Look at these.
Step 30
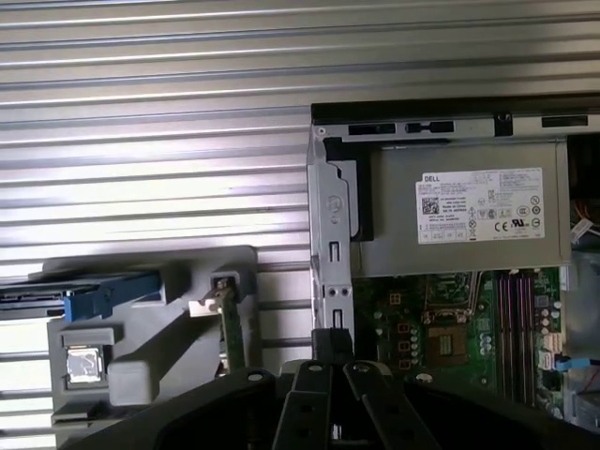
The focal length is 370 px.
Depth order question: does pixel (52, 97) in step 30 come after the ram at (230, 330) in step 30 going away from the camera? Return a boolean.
True
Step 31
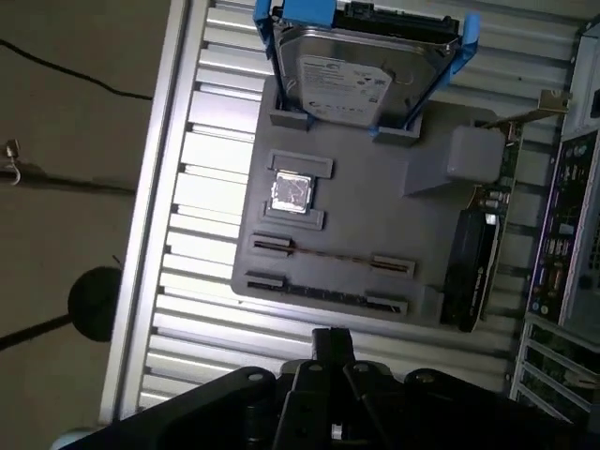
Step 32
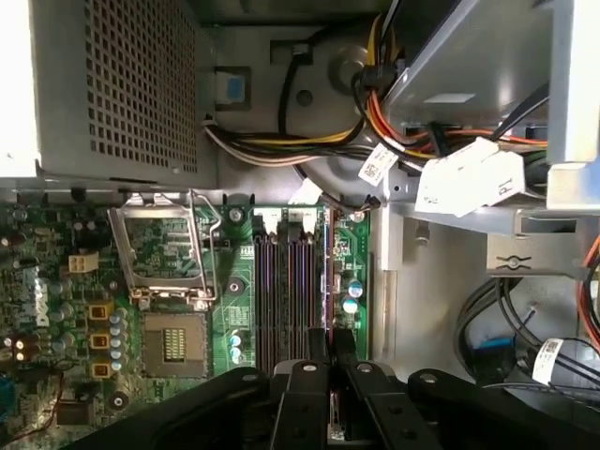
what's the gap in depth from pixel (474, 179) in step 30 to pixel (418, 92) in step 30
147mm.
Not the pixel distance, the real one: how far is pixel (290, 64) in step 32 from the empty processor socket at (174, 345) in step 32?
186mm.
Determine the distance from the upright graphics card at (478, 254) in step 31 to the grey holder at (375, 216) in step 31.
99mm.
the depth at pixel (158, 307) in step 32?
227mm.
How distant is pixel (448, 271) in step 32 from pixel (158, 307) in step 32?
184mm.
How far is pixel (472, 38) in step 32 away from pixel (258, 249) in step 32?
152mm.
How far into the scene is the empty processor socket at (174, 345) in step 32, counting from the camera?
229mm.
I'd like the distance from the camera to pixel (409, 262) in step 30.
223mm.
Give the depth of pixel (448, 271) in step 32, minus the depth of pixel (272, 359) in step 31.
-115mm.
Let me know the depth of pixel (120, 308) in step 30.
373mm.
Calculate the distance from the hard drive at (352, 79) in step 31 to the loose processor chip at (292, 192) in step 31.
118mm.
